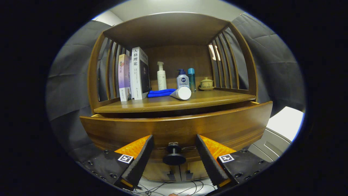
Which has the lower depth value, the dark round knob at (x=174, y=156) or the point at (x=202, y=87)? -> dark round knob at (x=174, y=156)
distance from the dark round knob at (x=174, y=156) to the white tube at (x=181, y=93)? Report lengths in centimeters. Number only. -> 17.1
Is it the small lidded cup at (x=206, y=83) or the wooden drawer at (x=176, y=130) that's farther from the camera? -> small lidded cup
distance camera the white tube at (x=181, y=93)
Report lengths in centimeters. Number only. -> 23.1
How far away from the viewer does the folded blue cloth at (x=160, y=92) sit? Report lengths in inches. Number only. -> 14.9
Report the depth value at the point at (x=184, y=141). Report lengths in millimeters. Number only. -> 142
